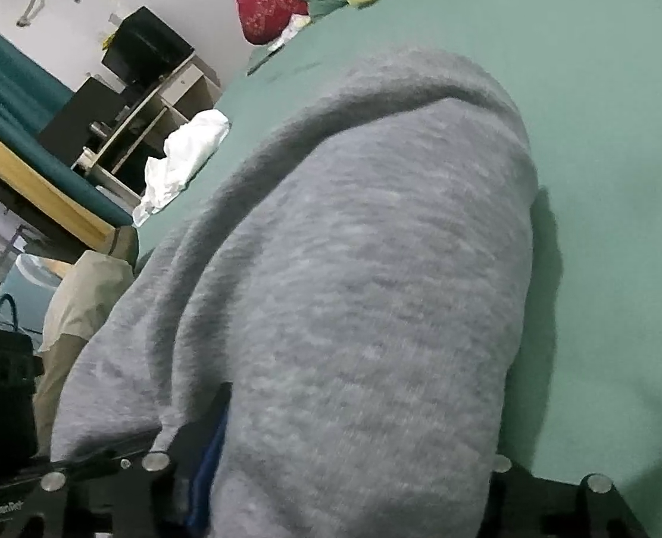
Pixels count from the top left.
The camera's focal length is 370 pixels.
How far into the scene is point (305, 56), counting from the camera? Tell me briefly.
The depth is 29.4 inches.
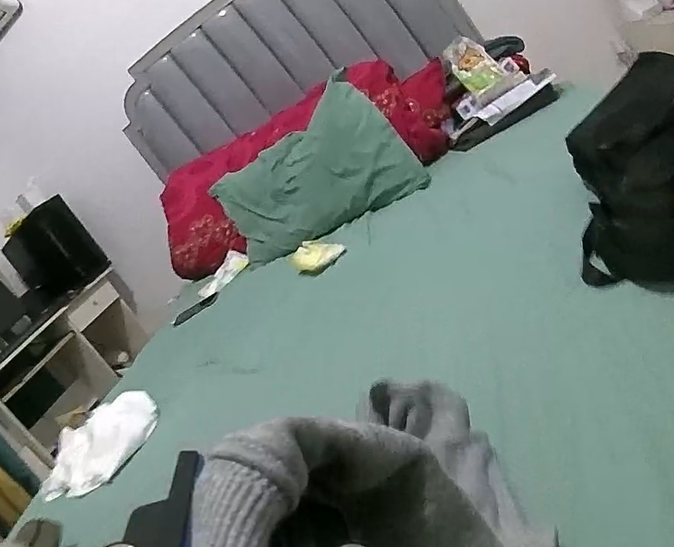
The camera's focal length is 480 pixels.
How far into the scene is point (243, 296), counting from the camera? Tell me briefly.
The depth is 49.4 inches.
